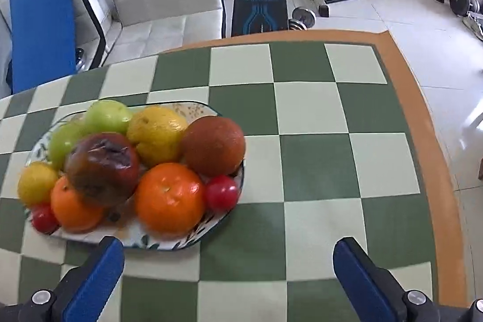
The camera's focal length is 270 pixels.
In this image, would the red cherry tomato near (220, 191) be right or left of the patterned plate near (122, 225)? right
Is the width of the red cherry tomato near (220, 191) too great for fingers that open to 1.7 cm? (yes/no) yes
